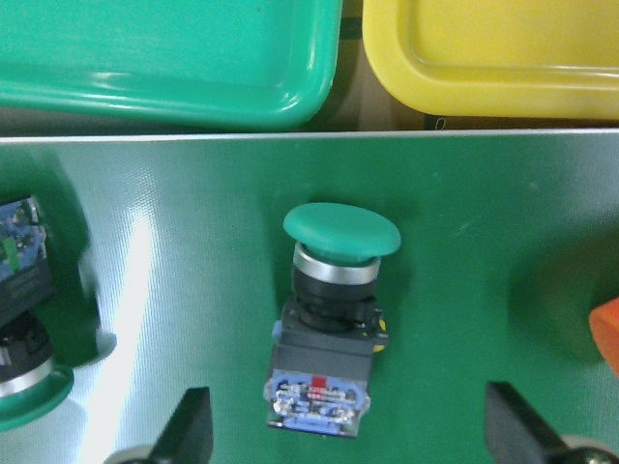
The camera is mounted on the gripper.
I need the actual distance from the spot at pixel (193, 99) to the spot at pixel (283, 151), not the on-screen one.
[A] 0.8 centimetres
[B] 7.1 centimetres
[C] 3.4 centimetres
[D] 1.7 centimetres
B
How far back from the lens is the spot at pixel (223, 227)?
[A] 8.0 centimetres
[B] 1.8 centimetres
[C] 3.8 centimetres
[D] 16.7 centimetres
D
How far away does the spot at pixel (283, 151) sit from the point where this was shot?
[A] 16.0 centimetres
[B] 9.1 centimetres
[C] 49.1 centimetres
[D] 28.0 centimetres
A
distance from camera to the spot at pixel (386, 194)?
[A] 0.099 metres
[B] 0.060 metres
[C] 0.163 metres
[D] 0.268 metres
C
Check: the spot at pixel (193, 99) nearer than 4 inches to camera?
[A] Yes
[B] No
B
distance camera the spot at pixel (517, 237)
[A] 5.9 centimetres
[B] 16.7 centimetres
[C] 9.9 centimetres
B
